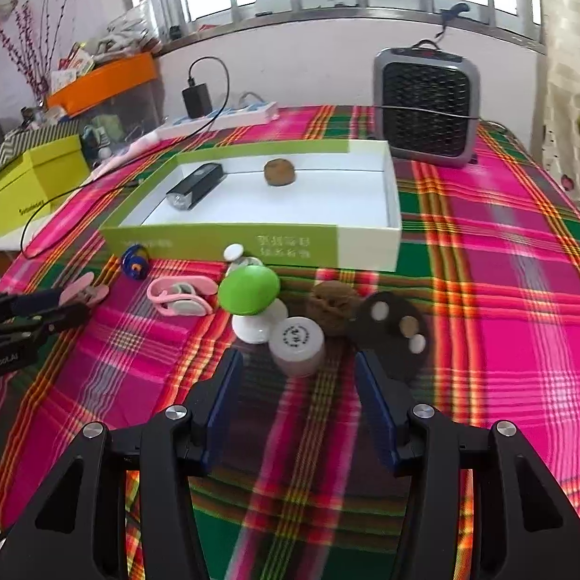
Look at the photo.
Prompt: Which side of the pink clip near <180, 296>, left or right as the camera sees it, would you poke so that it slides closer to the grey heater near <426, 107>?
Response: left

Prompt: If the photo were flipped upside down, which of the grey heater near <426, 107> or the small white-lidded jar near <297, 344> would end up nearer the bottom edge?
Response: the grey heater

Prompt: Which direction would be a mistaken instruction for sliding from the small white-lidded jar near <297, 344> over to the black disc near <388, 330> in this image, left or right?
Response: left

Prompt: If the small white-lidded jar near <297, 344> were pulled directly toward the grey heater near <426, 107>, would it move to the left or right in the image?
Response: right

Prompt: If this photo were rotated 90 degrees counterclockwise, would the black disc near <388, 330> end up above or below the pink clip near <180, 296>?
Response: above

